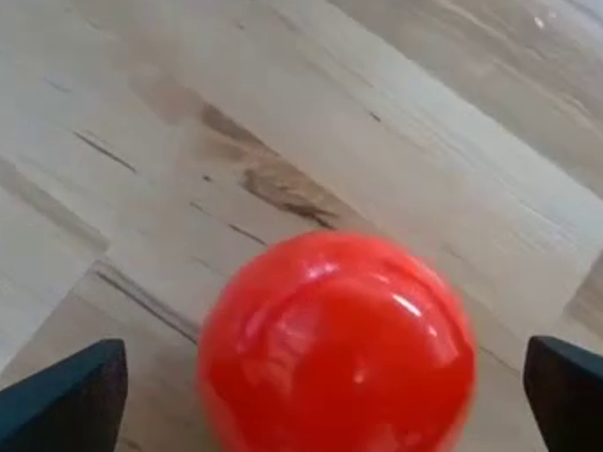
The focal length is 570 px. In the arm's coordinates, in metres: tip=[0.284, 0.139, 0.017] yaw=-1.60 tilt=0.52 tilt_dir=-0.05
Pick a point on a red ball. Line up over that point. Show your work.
Red ball: pixel (333, 368)
Where the gripper would land: (327, 361)
Gap right in the picture ≈ 0.000 m
Gap up in the picture ≈ -0.001 m
Picture right, in the arm's axes = (cos(yaw), sin(yaw)) = (cos(-1.60), sin(-1.60)) = (-0.029, -1.000)
Picture up, in the arm's axes = (-sin(yaw), cos(yaw)) = (1.000, -0.029)
Move = gap right * picture right + gap up * picture up = 0.000 * (-0.029, -1.000) + (-0.001) * (1.000, -0.029) = (-0.001, 0.000) m
Goal = tip + move = (0.284, 0.139) + (-0.001, 0.000) = (0.283, 0.139) m
Length of the move = sqrt((-0.001)^2 + 0.000^2) = 0.001 m
Already lined up (within 0.02 m)? 0.001 < 0.02, so yes
